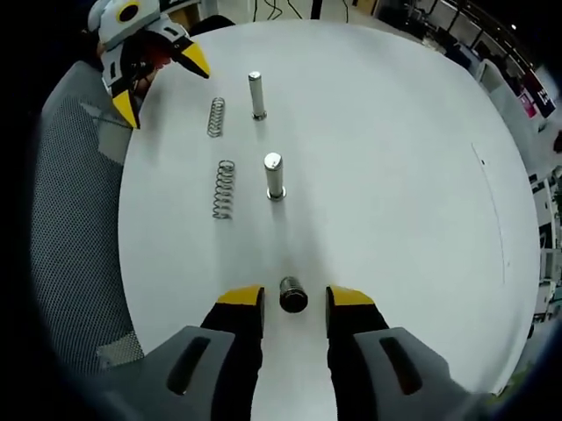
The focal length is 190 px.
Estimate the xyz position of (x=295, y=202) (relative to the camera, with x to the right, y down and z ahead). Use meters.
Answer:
(0.007, -0.005, 0.165)

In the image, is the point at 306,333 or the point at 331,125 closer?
the point at 306,333

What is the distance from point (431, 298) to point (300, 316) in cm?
14.7

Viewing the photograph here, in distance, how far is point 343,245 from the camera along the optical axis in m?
0.15

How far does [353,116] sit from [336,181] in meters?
0.10

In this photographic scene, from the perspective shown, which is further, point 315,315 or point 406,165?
point 406,165

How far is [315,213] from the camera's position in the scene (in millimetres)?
162

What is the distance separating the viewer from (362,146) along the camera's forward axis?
0.18 m

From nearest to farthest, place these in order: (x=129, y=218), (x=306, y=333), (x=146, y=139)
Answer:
(x=306, y=333), (x=129, y=218), (x=146, y=139)

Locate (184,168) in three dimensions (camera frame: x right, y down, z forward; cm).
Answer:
(-10.9, -4.1, 17.2)

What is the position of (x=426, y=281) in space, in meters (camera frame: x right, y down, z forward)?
(0.147, 0.079, 0.145)

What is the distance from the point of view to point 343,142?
18.5cm

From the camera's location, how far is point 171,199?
0.16 meters

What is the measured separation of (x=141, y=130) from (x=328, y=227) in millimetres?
281

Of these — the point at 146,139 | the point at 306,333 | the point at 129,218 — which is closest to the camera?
the point at 306,333

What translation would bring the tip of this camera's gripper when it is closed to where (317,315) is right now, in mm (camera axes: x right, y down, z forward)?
(21, 29, 12)

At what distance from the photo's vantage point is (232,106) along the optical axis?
0.643ft

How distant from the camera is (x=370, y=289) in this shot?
0.14m

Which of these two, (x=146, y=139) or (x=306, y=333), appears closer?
(x=306, y=333)

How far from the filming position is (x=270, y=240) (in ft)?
0.51

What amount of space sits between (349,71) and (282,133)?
182 mm

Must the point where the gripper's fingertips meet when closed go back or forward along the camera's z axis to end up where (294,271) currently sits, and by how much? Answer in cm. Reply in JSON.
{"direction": "forward", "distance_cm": 2.3}

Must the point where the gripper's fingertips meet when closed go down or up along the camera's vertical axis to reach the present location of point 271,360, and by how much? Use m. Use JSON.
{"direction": "down", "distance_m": 0.075}

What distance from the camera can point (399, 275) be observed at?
0.485 ft

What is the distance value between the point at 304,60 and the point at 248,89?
0.11 metres

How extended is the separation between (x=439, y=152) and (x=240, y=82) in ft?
0.98

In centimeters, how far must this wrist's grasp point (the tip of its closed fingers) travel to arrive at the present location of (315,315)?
3.7
